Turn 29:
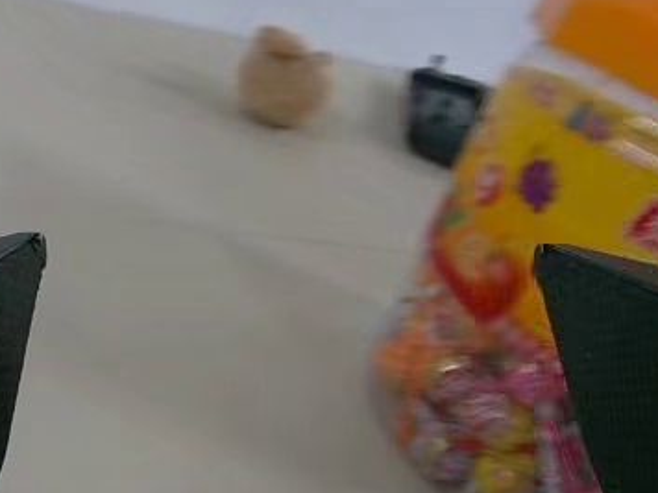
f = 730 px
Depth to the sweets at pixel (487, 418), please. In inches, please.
Roughly 10.9in.
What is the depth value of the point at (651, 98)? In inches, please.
Around 8.5in.
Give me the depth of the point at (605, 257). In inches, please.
Depth: 4.0in.
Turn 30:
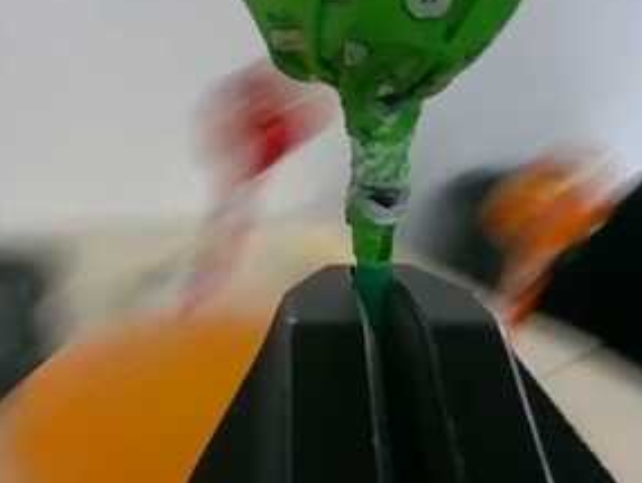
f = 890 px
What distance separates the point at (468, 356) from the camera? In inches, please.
Approximately 2.9in.
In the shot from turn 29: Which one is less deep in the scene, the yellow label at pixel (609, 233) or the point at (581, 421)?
Should be the point at (581, 421).
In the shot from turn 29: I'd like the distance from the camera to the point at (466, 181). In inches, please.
Estimated at 10.6in.
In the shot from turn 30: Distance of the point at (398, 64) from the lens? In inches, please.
3.7in from the camera.
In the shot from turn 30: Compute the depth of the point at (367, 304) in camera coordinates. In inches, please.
Roughly 3.7in from the viewpoint.
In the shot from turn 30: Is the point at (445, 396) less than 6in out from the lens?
yes
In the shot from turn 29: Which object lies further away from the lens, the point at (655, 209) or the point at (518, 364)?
The point at (518, 364) is the more distant one.
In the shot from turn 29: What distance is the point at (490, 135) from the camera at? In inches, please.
Close to 10.1in.
